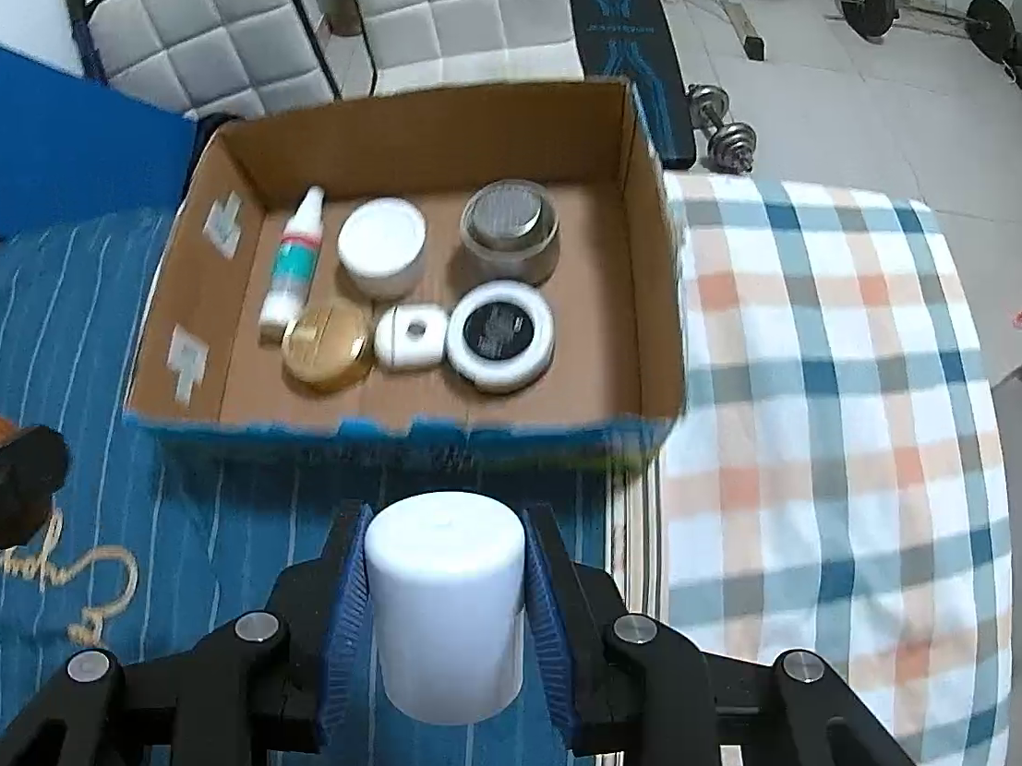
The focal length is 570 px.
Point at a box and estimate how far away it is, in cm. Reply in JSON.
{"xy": [204, 382], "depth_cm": 40.9}
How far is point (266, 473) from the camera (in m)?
0.40
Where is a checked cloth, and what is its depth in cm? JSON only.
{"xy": [835, 486], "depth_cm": 31.7}
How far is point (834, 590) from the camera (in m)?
0.29
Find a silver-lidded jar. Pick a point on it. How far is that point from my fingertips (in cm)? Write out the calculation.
Where the fingertips would meet: pixel (449, 528), depth ≈ 12.9 cm
Silver-lidded jar: pixel (511, 228), depth ≈ 37.1 cm
Forward = object depth − fingertip depth = 37.1 − 12.9 = 24.2 cm
Right of the fingertips ≈ 4.4 cm
Down from the fingertips ≈ -13.3 cm
Total distance = √(forward² + right² + down²) = √(24.2² + 4.4² + (-13.3)²) = 28.0 cm
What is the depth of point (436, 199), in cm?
46.2
